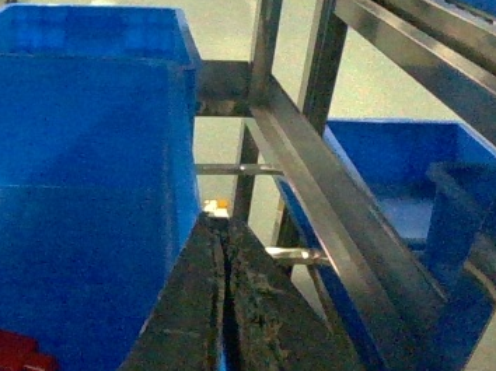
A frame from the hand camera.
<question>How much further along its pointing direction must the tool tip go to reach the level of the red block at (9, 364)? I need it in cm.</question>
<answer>16.9 centimetres</answer>
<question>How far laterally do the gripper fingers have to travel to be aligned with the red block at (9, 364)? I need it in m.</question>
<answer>Left 0.121 metres</answer>
